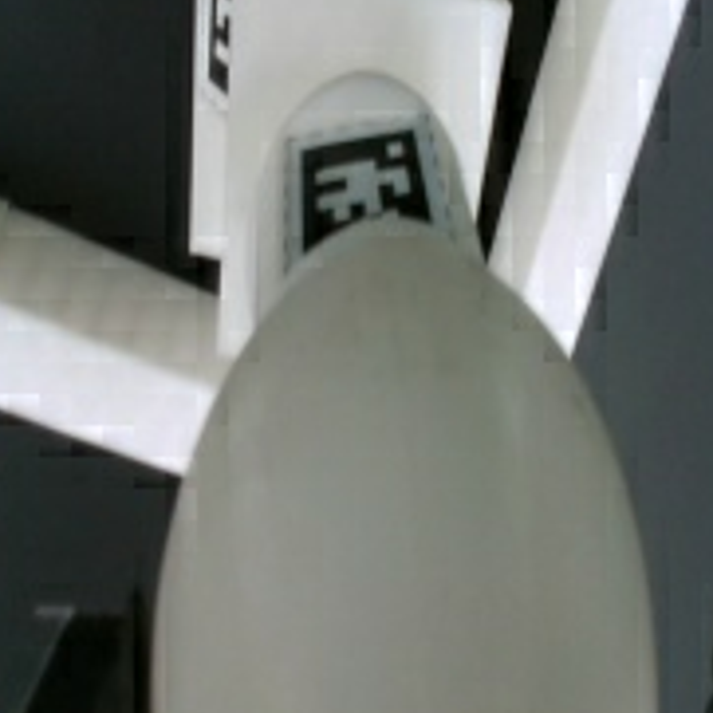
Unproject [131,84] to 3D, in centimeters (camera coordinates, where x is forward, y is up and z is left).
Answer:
(19.0, 4.6, 6.7)

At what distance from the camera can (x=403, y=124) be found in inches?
4.26

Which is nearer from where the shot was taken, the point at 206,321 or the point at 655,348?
the point at 206,321

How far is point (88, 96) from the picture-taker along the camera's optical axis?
0.624 feet

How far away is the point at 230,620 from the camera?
0.210 feet

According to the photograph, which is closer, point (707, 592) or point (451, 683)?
point (451, 683)

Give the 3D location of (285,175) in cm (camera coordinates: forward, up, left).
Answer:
(10.4, 1.7, 1.2)

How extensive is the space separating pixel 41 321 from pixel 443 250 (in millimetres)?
140

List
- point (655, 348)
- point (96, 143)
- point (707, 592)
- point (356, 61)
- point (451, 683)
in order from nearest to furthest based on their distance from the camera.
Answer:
point (451, 683) < point (356, 61) < point (96, 143) < point (655, 348) < point (707, 592)

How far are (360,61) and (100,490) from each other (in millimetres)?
157

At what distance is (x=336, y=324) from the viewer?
0.073 metres

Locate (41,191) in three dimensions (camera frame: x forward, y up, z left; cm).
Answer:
(19.9, 2.9, 9.7)

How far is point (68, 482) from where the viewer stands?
0.763 ft

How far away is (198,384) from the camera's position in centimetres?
18.7

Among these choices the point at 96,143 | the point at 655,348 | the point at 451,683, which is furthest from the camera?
the point at 655,348

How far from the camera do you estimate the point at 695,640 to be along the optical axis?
0.282 m

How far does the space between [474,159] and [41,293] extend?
0.127 m

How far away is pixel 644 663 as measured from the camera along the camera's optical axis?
0.224ft

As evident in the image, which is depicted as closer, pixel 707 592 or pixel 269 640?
pixel 269 640

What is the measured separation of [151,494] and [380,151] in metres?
0.162

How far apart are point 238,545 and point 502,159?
0.159 m

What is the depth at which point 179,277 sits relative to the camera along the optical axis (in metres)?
0.210

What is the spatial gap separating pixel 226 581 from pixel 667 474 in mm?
233
